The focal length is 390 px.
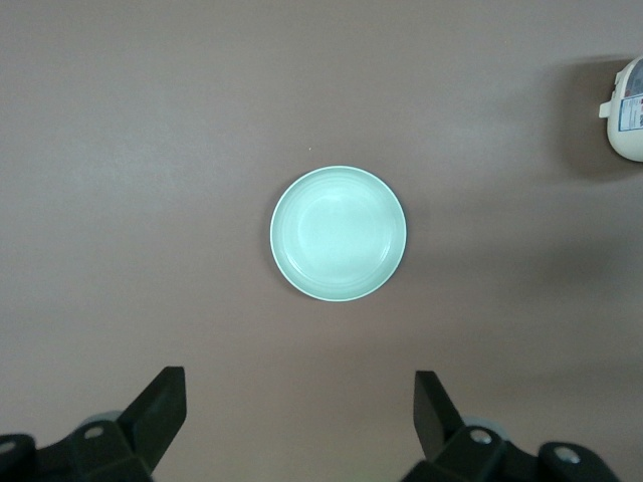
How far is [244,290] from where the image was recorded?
0.555 m

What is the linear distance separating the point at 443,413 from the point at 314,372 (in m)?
0.485

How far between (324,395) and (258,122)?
1.315 ft

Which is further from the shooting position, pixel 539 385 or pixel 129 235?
pixel 539 385

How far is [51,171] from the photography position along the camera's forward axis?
52.4 cm

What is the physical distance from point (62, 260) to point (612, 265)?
774 millimetres

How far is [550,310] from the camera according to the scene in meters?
0.558

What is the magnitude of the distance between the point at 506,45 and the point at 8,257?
0.732 meters

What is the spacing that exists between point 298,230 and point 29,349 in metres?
0.433

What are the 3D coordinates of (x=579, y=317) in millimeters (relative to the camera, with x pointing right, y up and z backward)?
(368, -103, -560)

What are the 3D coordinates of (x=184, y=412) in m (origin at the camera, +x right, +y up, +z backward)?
(-0.052, -0.061, -0.143)

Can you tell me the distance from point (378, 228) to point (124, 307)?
14.89 inches

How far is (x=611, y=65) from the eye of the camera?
1.653 feet

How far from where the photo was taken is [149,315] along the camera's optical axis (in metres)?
0.558

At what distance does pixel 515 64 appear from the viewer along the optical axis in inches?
19.84

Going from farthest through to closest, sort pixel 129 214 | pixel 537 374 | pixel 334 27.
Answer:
1. pixel 537 374
2. pixel 129 214
3. pixel 334 27

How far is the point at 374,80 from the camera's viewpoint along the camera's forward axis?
0.508 meters

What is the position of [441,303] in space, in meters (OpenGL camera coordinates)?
(0.168, -0.082, -0.557)

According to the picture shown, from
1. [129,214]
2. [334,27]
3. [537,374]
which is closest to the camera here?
[334,27]

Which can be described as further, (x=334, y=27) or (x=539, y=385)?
(x=539, y=385)

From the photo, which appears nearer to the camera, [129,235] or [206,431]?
[129,235]

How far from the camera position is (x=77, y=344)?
564 mm

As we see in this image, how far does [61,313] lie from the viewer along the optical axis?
556mm
